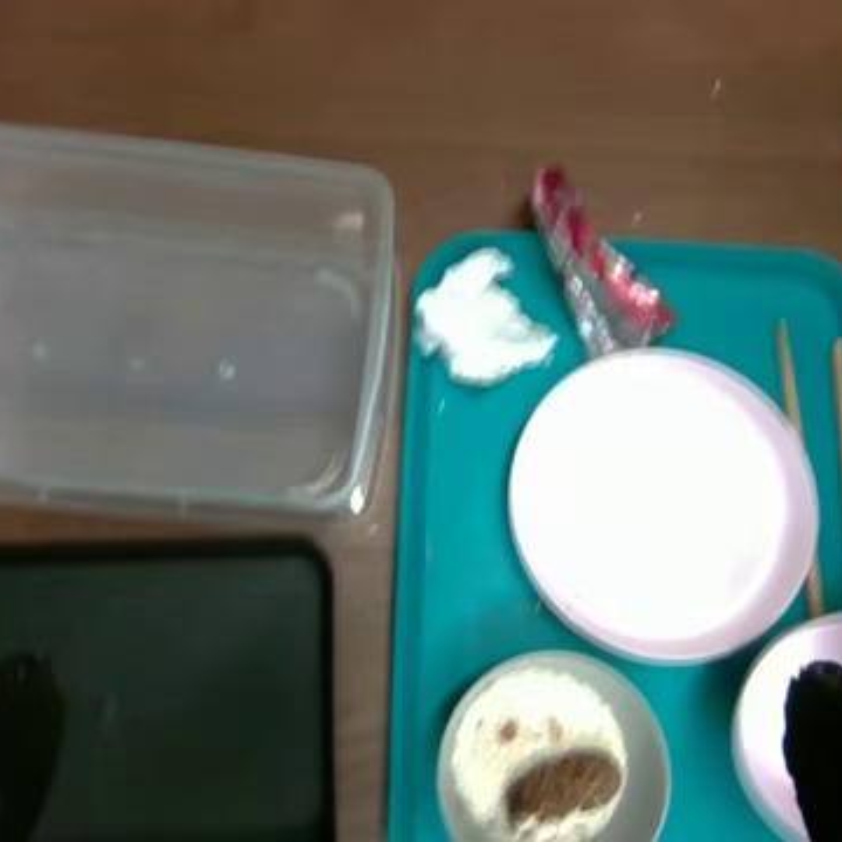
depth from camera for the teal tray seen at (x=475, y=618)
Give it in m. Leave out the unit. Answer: 0.452
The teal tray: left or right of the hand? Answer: right
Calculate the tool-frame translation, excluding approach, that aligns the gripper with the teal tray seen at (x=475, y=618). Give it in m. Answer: right: 0.028, down: 0.231
